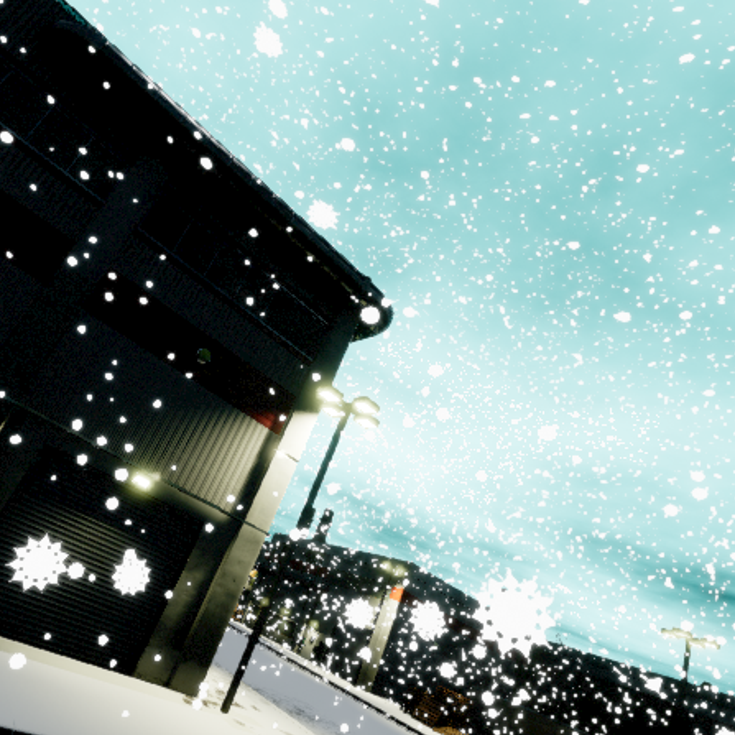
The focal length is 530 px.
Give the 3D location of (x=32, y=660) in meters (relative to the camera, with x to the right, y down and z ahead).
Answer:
(-7.37, 6.42, 10.35)

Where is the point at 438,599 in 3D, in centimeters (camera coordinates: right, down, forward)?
(617, 2123, 4753)

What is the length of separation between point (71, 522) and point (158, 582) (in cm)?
303

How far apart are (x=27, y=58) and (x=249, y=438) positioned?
469 inches

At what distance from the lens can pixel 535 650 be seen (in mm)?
55517

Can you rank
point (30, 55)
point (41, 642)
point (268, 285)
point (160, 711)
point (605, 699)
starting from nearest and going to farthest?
point (160, 711) → point (41, 642) → point (30, 55) → point (268, 285) → point (605, 699)

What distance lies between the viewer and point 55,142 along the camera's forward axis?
1378cm

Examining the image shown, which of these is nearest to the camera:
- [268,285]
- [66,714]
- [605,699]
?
[66,714]

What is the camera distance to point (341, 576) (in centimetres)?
5100

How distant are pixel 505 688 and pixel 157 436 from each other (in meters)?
52.1

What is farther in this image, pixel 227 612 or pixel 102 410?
pixel 227 612

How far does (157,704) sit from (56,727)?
4.31 m

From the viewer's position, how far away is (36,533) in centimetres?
1220

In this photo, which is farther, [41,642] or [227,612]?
[227,612]

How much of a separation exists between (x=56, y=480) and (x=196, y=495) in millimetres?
3704

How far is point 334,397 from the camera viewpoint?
1734 cm

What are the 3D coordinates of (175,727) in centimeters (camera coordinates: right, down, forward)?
(-414, 771, 1033)

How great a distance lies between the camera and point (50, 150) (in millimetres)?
13659

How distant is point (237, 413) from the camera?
16.1m

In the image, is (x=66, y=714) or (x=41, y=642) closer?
(x=66, y=714)

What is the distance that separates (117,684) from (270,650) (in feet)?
112

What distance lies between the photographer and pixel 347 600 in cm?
4834

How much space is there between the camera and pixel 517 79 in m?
9.23
